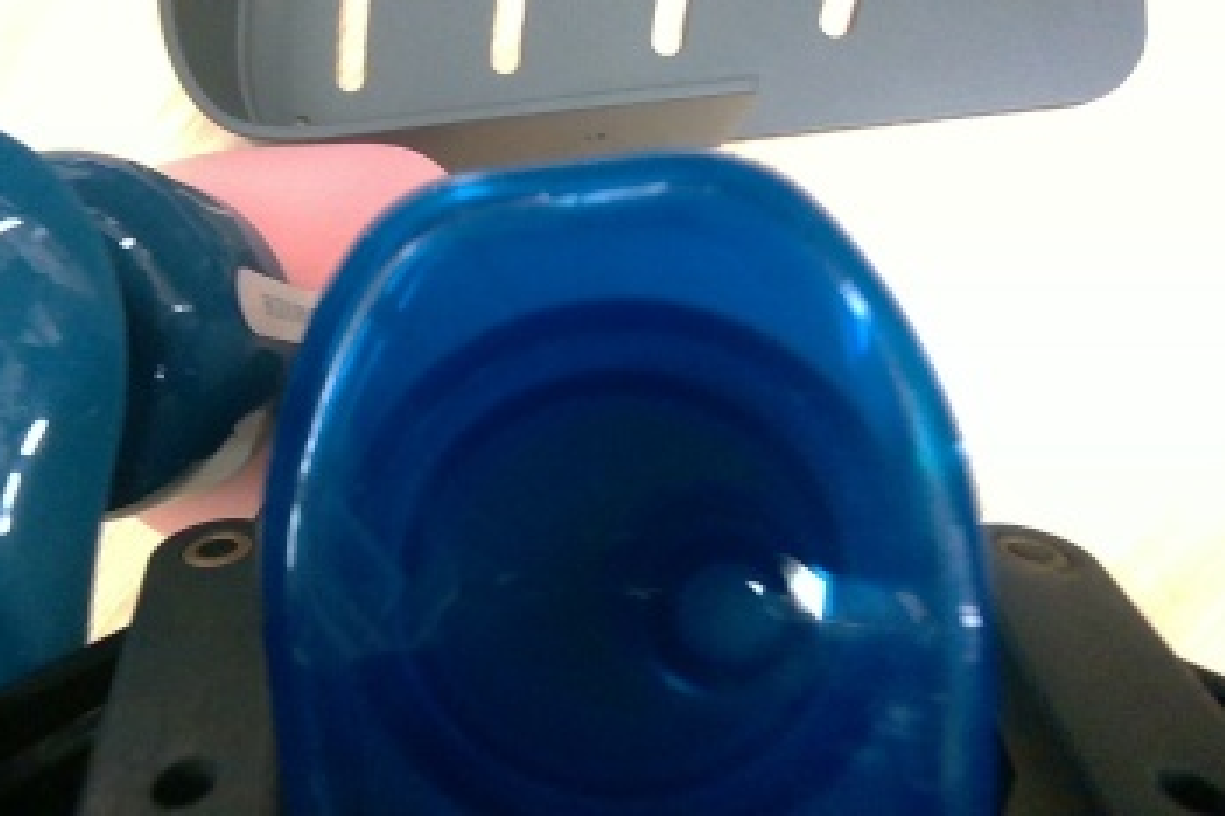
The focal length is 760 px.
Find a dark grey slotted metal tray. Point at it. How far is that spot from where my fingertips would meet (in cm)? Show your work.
Where the fingertips would meet: pixel (572, 447), depth ≈ 11.4 cm
Dark grey slotted metal tray: pixel (957, 43), depth ≈ 18.3 cm
Ahead = object depth − fingertip depth = 18.3 − 11.4 = 6.9 cm
Right of the fingertips ≈ 9.9 cm
Down from the fingertips ≈ -9.3 cm
Total distance = √(ahead² + right² + down²) = √(6.9² + 9.9² + (-9.3)²) = 15.2 cm
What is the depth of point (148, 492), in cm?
8.1
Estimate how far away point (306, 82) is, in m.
0.196
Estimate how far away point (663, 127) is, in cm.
16.9
